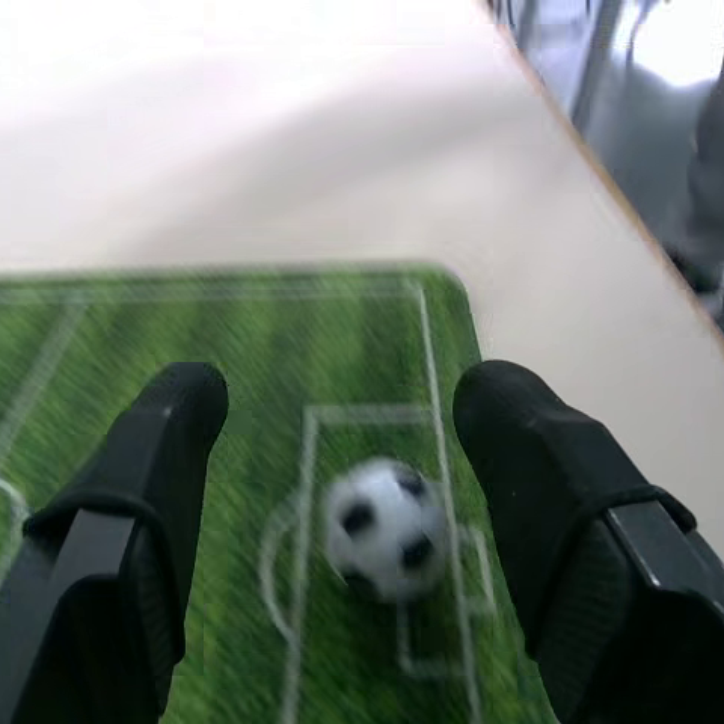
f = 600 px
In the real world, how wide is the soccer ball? It measures about 0.022 m.
